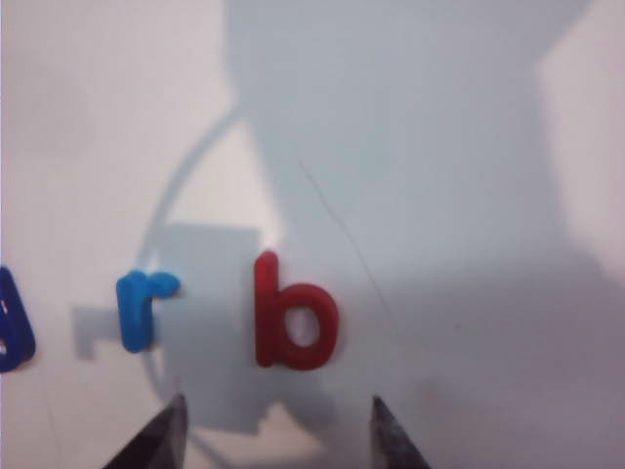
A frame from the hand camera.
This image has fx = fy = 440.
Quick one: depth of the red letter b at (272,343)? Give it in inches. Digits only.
4.9
